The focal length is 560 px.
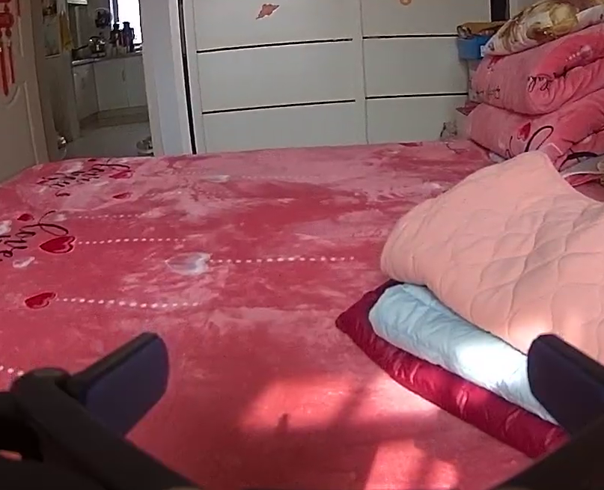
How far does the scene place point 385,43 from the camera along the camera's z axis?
2475 mm

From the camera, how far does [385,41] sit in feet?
8.106

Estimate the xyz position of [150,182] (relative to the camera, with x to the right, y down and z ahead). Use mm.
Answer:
(-401, -160, 1421)

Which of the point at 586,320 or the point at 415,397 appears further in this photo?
the point at 415,397

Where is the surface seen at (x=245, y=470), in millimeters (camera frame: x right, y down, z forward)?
(-55, 206, 481)

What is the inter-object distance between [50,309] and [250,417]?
39.9cm

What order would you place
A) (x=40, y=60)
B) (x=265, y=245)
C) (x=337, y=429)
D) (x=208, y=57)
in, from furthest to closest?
(x=40, y=60) > (x=208, y=57) > (x=265, y=245) > (x=337, y=429)

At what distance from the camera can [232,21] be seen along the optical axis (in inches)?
95.06

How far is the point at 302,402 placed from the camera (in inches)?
22.42

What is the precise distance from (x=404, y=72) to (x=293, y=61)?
0.534m

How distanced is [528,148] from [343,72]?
59.95 inches

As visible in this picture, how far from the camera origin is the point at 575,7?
3.698ft

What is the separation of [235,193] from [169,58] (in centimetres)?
155.8

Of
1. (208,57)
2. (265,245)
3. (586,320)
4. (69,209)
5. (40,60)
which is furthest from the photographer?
(40,60)

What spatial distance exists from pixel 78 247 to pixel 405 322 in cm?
70.5

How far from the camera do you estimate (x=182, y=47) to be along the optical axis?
2.439 meters

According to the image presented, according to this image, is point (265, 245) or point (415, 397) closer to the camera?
point (415, 397)

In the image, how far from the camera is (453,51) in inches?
98.42

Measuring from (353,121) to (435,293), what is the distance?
217.2 cm

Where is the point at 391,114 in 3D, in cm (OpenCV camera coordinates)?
(42.8, -62.6, 260.6)

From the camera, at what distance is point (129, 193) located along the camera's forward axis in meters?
1.333

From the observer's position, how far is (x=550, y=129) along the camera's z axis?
1122 mm

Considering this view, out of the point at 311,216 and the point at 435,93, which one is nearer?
the point at 311,216
